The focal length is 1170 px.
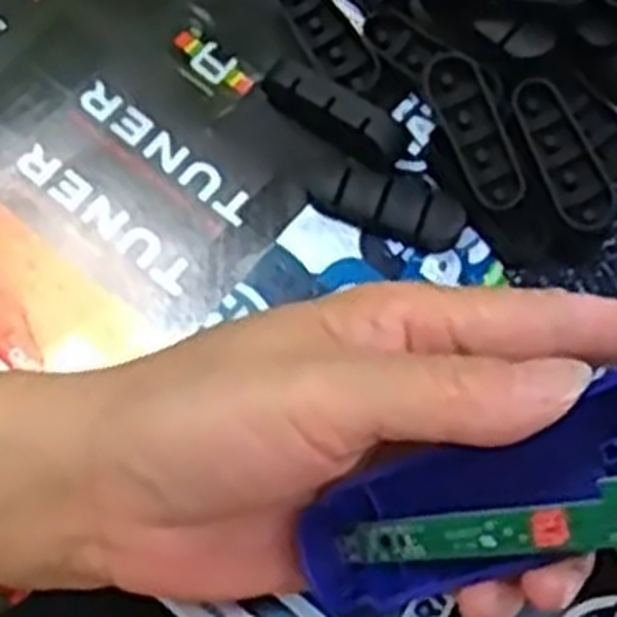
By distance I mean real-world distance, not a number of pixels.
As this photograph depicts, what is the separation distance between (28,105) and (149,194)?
0.049 metres

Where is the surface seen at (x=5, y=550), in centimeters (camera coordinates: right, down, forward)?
(-7.0, 5.6, 28.1)

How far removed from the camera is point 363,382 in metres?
0.245

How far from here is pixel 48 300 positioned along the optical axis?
34.8 cm

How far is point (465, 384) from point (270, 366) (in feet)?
0.137

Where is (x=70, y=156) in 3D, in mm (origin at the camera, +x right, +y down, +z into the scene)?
(-73, -47, 361)

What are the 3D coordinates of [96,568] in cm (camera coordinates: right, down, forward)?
(-4.9, 6.0, 27.8)

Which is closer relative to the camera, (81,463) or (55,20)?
(81,463)

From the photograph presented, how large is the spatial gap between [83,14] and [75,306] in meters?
0.098

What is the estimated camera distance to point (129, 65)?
0.367 meters

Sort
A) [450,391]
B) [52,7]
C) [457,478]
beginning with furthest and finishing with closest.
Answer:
[52,7], [457,478], [450,391]

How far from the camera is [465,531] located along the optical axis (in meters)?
0.266

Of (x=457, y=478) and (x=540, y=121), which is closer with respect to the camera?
(x=457, y=478)

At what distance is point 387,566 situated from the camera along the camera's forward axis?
28.3cm

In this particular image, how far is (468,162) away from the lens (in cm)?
34.0

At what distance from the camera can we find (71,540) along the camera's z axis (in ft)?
0.903

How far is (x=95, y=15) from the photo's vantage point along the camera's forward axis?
376 mm

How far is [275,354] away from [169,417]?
26 millimetres

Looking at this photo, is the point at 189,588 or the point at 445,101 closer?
the point at 189,588

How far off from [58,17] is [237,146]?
7.4 centimetres

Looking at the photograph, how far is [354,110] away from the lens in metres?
0.345

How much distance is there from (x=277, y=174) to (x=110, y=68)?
0.064 metres

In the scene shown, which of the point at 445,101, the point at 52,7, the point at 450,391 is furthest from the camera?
the point at 52,7
